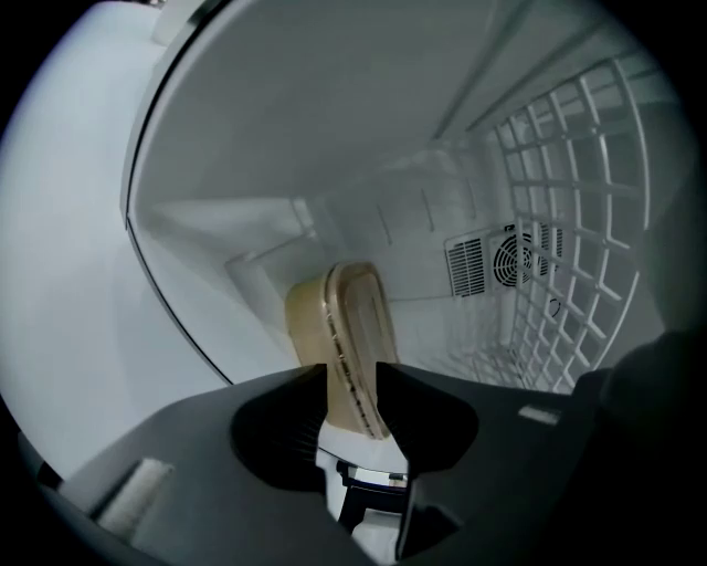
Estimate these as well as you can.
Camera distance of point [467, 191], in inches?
6.4 in
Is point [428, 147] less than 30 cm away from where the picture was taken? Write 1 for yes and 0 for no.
1
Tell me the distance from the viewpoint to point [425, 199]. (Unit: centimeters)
17.9 cm
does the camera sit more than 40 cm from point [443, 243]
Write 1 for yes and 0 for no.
0
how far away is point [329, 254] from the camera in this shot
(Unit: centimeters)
22.8 cm
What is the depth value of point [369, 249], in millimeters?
221 mm
